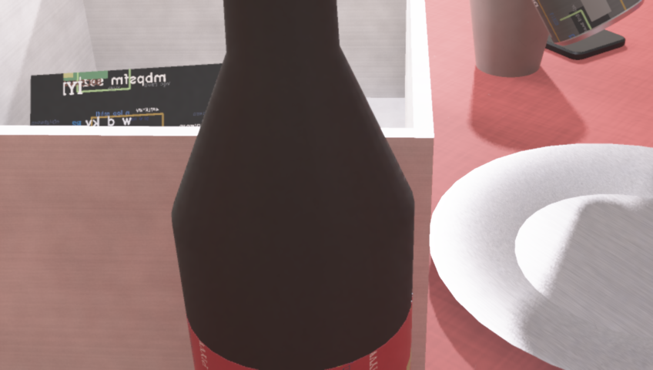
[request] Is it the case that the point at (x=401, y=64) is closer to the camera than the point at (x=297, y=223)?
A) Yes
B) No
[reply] B
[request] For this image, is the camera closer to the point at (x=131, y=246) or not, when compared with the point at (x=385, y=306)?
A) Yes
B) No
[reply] B
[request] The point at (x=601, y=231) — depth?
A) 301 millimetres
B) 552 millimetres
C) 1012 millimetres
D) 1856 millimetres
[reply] B
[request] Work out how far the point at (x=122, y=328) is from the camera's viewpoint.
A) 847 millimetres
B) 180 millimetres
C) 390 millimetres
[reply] C
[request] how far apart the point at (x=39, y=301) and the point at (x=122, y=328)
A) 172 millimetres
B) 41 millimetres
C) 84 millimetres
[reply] B
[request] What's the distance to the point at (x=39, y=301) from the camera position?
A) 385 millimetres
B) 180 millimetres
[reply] A
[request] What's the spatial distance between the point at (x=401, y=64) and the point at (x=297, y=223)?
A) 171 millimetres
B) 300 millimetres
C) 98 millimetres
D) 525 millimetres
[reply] D
